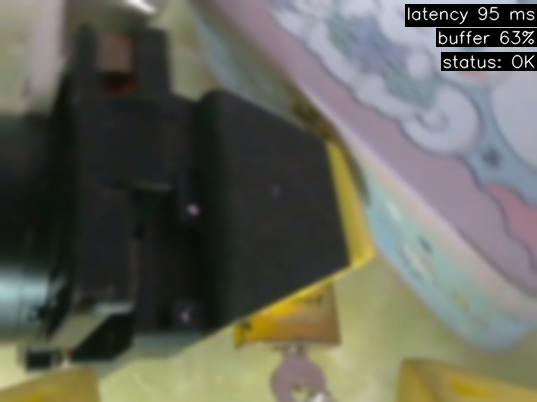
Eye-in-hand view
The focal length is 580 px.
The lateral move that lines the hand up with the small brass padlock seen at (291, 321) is 1.3 centimeters to the right.
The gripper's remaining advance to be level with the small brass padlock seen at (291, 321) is 5.6 centimeters.
